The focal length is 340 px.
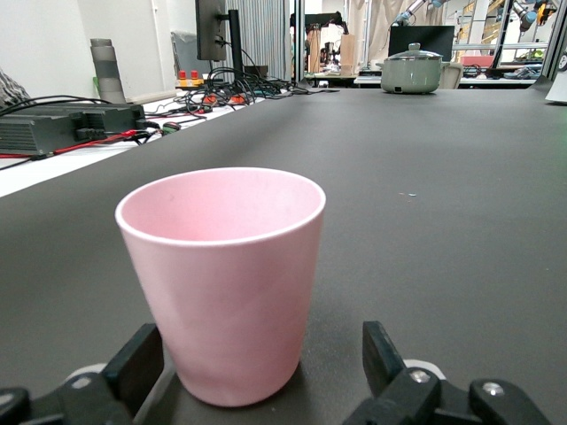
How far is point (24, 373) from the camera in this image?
6.11 inches

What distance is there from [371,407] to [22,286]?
0.232 metres

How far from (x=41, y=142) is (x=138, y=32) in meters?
2.341

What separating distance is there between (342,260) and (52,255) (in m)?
0.213

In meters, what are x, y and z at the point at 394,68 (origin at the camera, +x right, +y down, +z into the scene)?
(0.446, -0.610, 1.411)

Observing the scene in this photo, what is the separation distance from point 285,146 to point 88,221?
1.106ft

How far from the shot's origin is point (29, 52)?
2146 mm

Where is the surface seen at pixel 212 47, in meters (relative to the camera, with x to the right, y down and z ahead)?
(-0.287, -0.651, 1.316)

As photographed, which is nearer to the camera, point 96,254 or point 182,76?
point 96,254

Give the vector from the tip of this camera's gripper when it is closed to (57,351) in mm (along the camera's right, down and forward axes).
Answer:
(-102, 4, 2)

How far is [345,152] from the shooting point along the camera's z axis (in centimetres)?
52.3

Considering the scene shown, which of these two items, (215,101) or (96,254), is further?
(215,101)

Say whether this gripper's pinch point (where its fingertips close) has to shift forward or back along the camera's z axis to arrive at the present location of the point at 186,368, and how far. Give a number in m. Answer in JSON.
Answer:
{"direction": "back", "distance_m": 0.035}

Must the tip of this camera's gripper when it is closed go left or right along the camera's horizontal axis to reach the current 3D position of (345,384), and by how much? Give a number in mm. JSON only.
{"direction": "right", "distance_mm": 36}

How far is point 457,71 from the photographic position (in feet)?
8.072

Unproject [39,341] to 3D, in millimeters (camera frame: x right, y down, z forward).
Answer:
(-126, 64, 173)

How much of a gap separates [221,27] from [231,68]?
168mm

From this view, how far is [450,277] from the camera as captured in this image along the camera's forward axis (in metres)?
0.219

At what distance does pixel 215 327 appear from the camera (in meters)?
0.111

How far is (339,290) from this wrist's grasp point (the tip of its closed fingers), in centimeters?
6.4

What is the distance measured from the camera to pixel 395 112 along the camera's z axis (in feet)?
2.997

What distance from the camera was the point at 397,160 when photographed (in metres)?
0.476

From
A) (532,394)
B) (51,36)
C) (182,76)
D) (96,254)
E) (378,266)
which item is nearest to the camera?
(532,394)

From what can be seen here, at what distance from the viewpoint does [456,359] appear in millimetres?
159

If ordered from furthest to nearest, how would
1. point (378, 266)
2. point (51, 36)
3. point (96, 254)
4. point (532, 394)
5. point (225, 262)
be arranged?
point (51, 36) → point (96, 254) → point (378, 266) → point (532, 394) → point (225, 262)

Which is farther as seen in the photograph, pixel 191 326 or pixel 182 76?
pixel 182 76

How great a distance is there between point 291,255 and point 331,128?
0.637 meters
